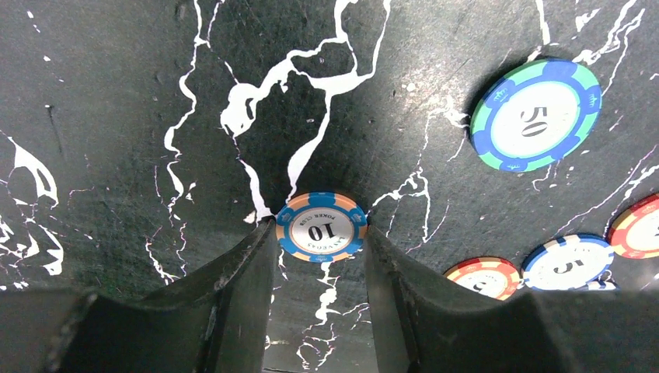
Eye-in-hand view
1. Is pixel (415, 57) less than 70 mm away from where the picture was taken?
No
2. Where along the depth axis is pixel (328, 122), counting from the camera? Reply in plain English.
The camera is 118 mm from pixel (328, 122).
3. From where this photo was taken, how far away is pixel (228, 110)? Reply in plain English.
115 mm.
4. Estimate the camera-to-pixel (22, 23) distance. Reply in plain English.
Somewhere near 98 mm.
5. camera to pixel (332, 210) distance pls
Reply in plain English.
138 mm.
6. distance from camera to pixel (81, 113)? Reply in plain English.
I'd estimate 115 mm.
